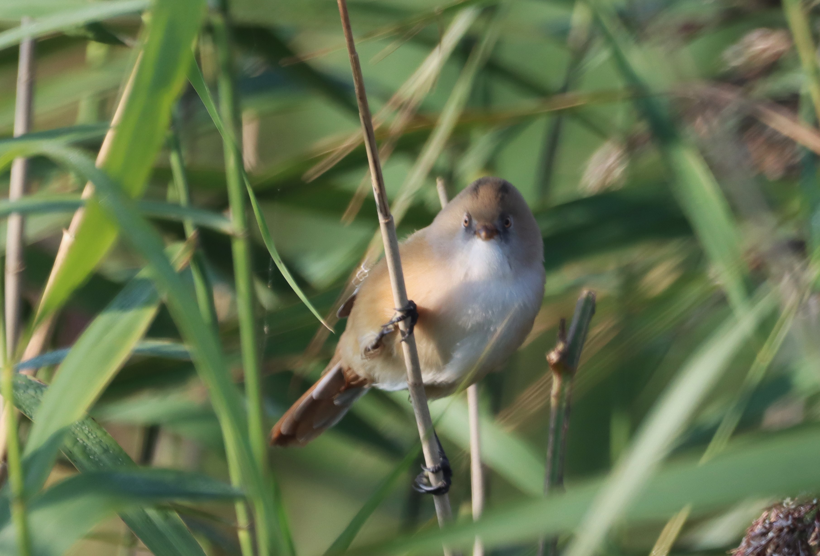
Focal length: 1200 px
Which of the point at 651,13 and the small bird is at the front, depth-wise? small bird
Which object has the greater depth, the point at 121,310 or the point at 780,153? point at 780,153
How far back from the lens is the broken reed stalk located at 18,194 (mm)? 356
